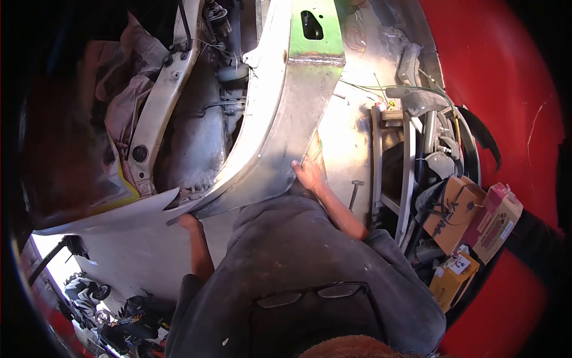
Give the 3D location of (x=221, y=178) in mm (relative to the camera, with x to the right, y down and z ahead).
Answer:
(-200, -22, 507)

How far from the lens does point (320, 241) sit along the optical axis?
1.118 ft

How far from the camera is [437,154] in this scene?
80.2cm

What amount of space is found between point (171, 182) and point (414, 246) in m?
1.50

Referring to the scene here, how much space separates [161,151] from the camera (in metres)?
0.45

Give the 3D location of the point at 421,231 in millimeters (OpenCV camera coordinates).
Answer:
(927, 324, 1029)

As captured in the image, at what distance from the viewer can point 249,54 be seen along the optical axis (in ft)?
1.29

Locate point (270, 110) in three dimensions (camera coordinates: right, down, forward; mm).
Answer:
(-60, -225, 509)

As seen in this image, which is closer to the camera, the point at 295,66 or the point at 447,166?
the point at 295,66

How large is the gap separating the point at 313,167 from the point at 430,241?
0.98 metres

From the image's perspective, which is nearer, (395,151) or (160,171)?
(160,171)

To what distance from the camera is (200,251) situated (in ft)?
1.63

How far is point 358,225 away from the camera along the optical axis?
49.4cm

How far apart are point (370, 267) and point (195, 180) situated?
527 mm

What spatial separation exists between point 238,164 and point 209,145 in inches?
4.91

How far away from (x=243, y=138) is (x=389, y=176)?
149.9 centimetres

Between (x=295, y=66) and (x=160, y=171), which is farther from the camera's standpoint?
(x=295, y=66)

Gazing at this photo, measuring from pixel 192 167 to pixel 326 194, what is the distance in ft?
1.44

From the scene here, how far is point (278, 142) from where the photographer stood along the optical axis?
56.2 centimetres

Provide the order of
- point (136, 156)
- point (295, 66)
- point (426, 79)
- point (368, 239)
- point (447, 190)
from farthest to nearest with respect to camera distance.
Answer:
point (426, 79), point (447, 190), point (295, 66), point (368, 239), point (136, 156)

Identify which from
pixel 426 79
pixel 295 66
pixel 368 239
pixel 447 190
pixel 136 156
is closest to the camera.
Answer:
pixel 136 156

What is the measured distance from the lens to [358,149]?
4.938ft

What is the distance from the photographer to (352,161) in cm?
154.8
